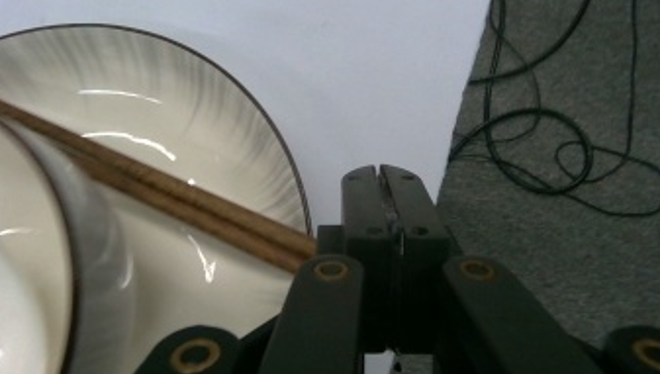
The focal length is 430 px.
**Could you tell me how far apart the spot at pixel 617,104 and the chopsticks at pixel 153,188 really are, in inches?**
The chopsticks at pixel 153,188 lies at a distance from the spot at pixel 617,104 of about 38.1 inches.

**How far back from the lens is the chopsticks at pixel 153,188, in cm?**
The chopsticks at pixel 153,188 has a depth from the camera of 15.8 centimetres.

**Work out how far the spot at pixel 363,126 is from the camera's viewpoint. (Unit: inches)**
The z-distance from the camera to the spot at pixel 363,126 is 7.2 inches.

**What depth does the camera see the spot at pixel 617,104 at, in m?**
The z-distance from the camera to the spot at pixel 617,104 is 0.849 metres.

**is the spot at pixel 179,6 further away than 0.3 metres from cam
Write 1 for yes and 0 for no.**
0

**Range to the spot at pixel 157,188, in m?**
From the lens, the spot at pixel 157,188 is about 0.158 metres away.

